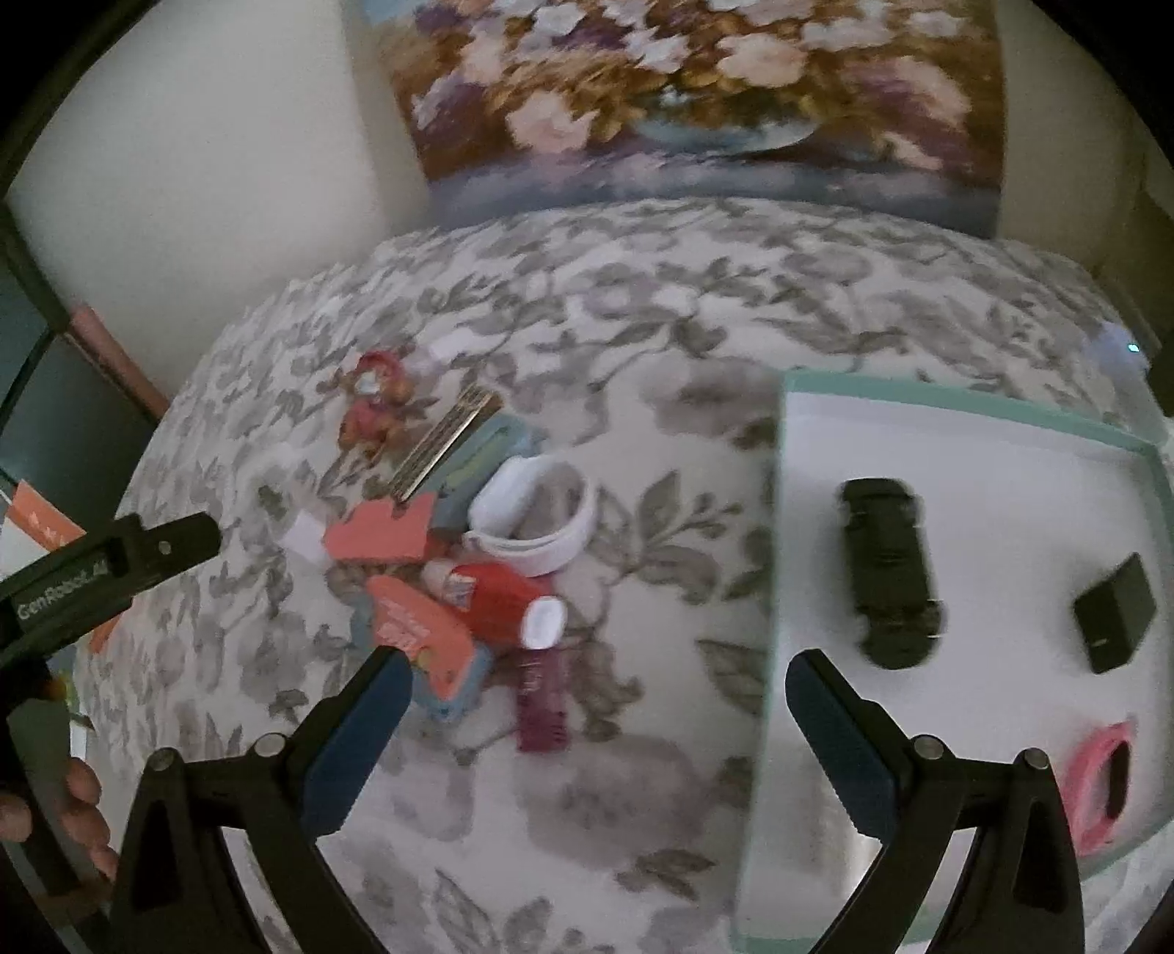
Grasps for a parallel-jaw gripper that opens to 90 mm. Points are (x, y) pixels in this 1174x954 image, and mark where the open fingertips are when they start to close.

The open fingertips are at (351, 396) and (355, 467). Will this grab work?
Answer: Yes

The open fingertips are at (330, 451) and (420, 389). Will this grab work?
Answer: Yes

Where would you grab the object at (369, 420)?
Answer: [[333, 443], [414, 398]]

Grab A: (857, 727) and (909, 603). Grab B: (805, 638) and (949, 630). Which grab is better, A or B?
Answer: B

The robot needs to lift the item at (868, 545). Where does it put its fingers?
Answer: [[806, 583], [936, 577]]

